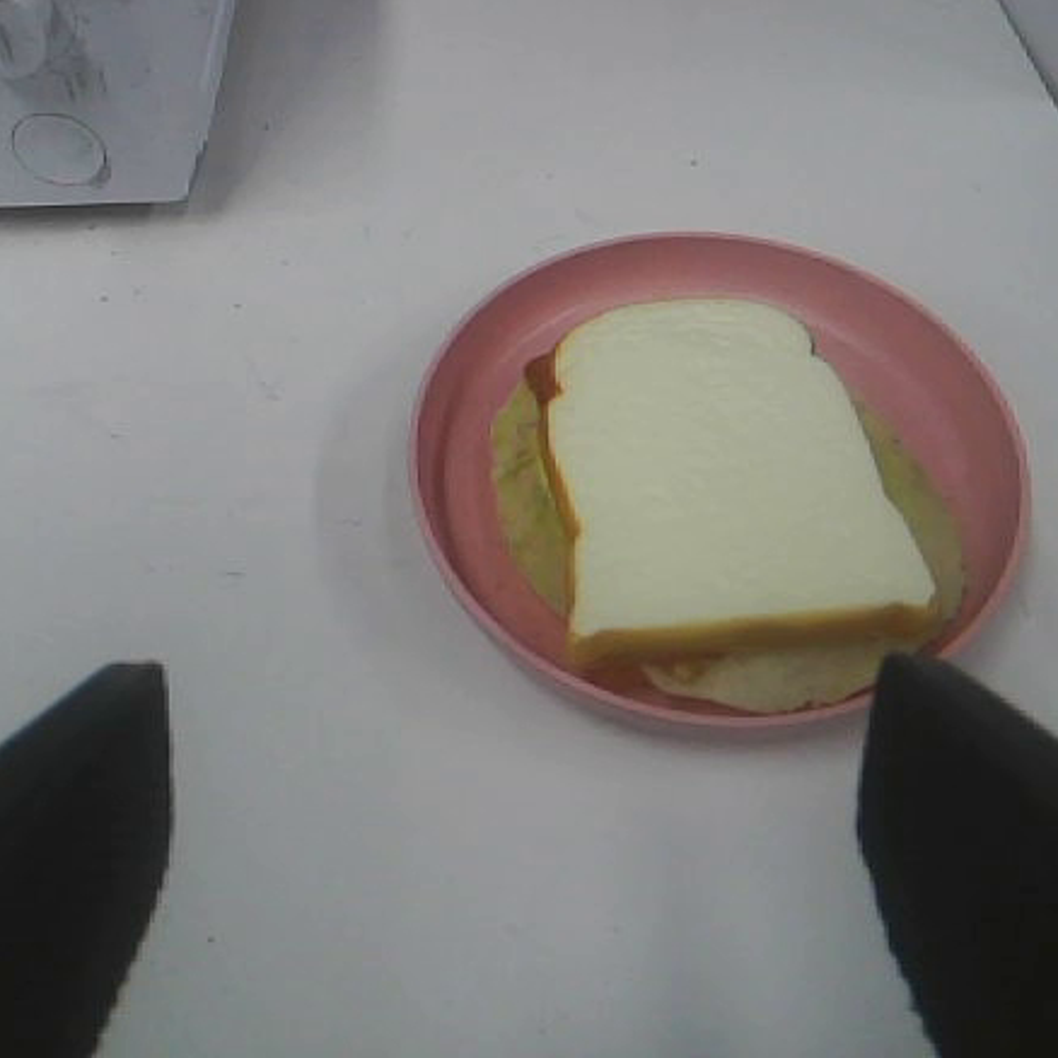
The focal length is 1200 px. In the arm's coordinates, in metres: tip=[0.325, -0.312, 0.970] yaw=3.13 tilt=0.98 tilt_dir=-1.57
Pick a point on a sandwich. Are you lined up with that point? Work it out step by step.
Sandwich: pixel (723, 506)
Where the gripper would land if it went straight down: below the image
Error right in the image: about 0.066 m
Error up in the image: about 0.150 m
Image right, in the arm's axes = (cos(yaw), sin(yaw)) = (cos(3.13), sin(3.13)) = (-1.000, 0.012)
Image up, in the arm's axes = (-sin(yaw), cos(yaw)) = (-0.012, -1.000)
Move = error right * image right + error up * image up = 0.066 * (-1.000, 0.012) + 0.150 * (-0.012, -1.000) = (-0.068, -0.149) m
New position = tip + move = (0.325, -0.312) + (-0.068, -0.149) = (0.257, -0.461) m
Length of the move = sqrt((-0.068)^2 + (-0.149)^2) = 0.164 m
Lined up (within 0.02 m)? 0.164 >= 0.02, so no
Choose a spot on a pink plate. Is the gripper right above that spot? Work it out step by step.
Pink plate: pixel (467, 397)
Where the gripper would land if it went straight down: below the image
Error right in the image: about -0.014 m
Error up in the image: about 0.224 m
Image right, in the arm's axes = (cos(yaw), sin(yaw)) = (cos(3.13), sin(3.13)) = (-1.000, 0.012)
Image up, in the arm's axes = (-sin(yaw), cos(yaw)) = (-0.012, -1.000)
Move = error right * image right + error up * image up = -0.014 * (-1.000, 0.012) + 0.224 * (-0.012, -1.000) = (0.011, -0.224) m
New position = tip + move = (0.325, -0.312) + (0.011, -0.224) = (0.336, -0.536) m
Length of the move = sqrt(0.011^2 + (-0.224)^2) = 0.224 m
Lined up (within 0.02 m)? 0.224 >= 0.02, so no
